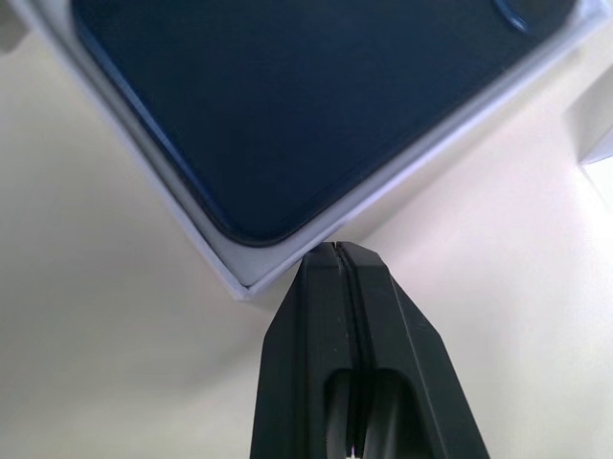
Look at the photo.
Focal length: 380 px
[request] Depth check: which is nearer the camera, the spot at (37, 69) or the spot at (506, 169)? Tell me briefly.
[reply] The spot at (37, 69), by the look of it.
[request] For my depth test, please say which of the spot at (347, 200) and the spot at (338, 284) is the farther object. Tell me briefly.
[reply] My answer is the spot at (347, 200).
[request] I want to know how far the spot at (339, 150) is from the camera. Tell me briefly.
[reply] I'd say 3.7 in.
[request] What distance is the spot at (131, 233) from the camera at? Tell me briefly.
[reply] Maybe 3.4 in.
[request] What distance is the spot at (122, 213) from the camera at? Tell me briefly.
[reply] Approximately 3.4 in.
